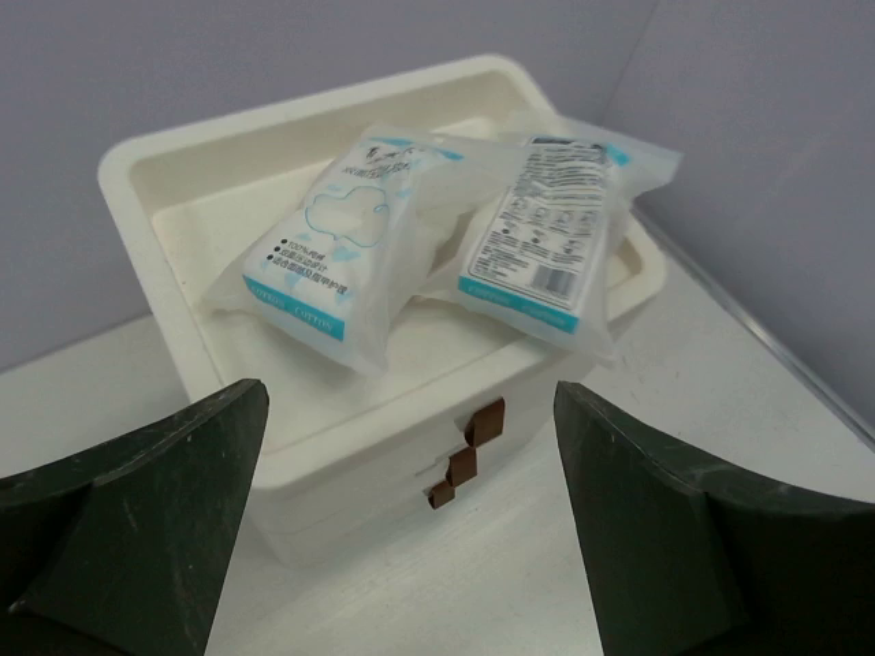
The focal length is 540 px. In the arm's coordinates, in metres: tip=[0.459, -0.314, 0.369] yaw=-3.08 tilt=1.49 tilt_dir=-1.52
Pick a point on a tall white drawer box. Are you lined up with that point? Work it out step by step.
Tall white drawer box: at (151, 192)
Where the gripper would land, going straight down: (360, 594)
Offset right in the image ~ -0.131 m
Offset up in the image ~ 0.149 m
Image right, in the arm's axes = (cos(yaw), sin(yaw)) = (cos(-3.08), sin(-3.08)) = (-0.998, -0.062)
Image up, in the arm's axes = (-sin(yaw), cos(yaw)) = (0.062, -0.998)
Move = offset right * image right + offset up * image up = -0.131 * (-0.998, -0.062) + 0.149 * (0.062, -0.998) = (0.140, -0.141) m
New position = tip + move = (0.459, -0.314) + (0.140, -0.141) = (0.599, -0.455) m
Distance to move = sqrt(0.140**2 + (-0.141)**2) = 0.199 m
Lined up (within 0.02 m)? 0.199 >= 0.02, so no
